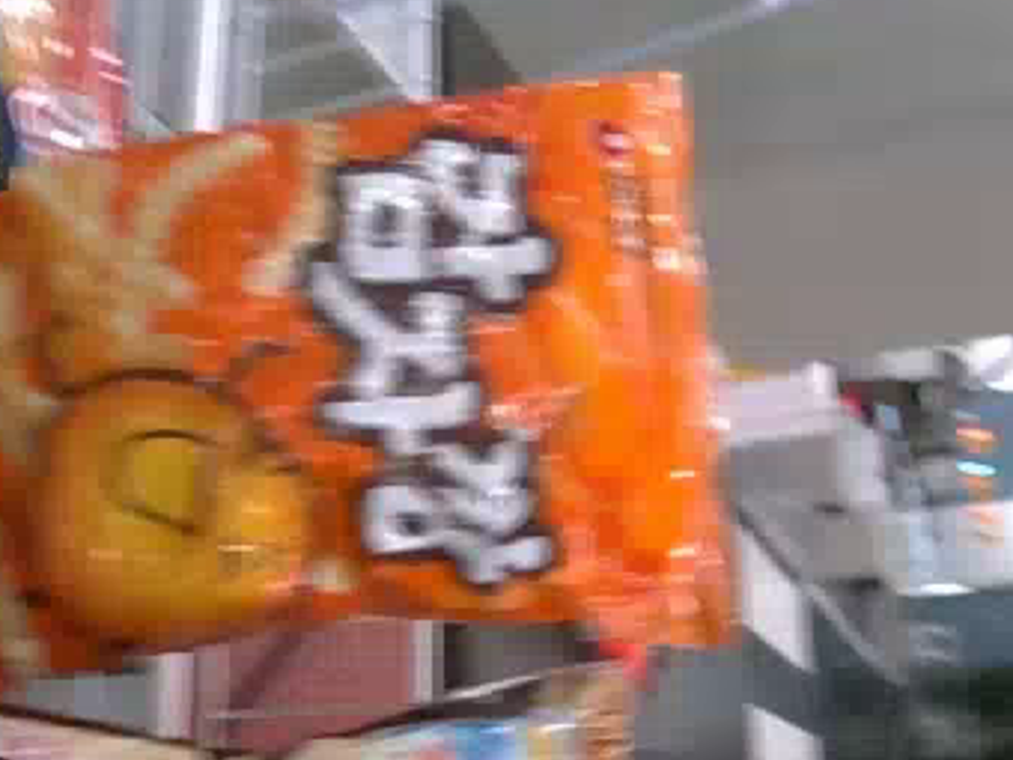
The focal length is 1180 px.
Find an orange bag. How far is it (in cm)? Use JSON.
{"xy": [379, 359], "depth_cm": 29.7}
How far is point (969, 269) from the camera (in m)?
1.924
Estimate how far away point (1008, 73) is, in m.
1.517
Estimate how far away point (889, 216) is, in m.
1.770
